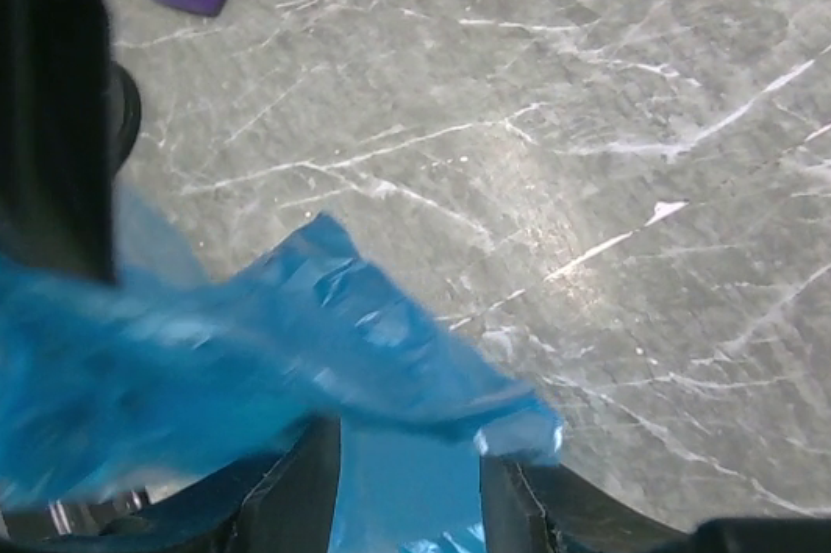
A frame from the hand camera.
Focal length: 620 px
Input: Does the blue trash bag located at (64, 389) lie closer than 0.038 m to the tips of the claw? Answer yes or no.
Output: no
